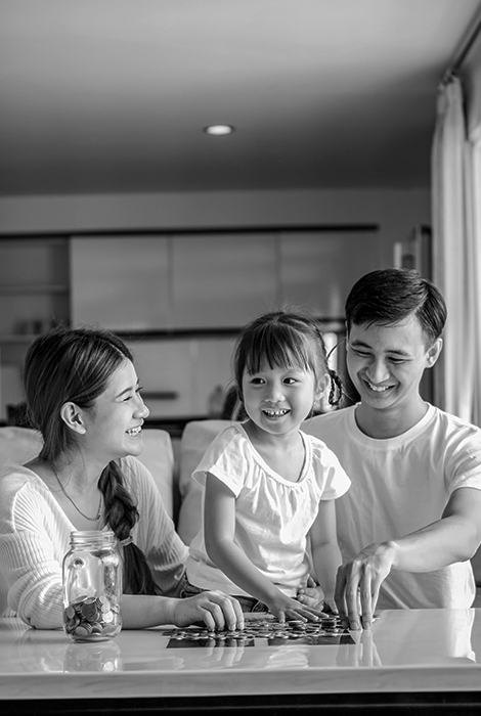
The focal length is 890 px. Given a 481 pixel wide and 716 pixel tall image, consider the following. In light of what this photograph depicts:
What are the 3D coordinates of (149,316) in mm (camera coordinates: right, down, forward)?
(-736, -337, 7262)

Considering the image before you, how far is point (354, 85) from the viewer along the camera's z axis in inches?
188

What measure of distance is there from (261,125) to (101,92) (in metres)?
1.10

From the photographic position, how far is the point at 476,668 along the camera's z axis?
1051 millimetres

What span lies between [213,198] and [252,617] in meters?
6.21

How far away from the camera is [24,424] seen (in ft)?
7.70

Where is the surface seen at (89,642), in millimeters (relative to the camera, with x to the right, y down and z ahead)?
(-206, 389, 1221)

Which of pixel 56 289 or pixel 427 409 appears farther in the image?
pixel 56 289

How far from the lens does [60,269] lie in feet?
24.4

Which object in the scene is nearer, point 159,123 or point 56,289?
point 159,123

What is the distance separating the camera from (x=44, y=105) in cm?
497

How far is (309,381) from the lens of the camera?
170cm

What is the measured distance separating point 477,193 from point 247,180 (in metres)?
2.77

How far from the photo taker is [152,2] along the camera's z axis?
365 centimetres

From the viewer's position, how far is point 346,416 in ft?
6.56

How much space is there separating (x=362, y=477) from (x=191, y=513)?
0.95 meters

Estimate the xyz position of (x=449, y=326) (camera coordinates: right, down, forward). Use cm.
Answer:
(102, -15, 438)

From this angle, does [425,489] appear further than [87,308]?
No

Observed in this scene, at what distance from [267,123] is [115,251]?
230cm

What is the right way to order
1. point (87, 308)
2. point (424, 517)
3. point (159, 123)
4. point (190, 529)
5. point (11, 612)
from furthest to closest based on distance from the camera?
point (87, 308), point (159, 123), point (190, 529), point (424, 517), point (11, 612)

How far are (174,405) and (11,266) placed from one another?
70.6 inches

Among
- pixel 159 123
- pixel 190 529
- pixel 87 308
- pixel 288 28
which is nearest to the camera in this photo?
pixel 190 529

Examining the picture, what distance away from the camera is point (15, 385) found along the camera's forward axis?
731 centimetres
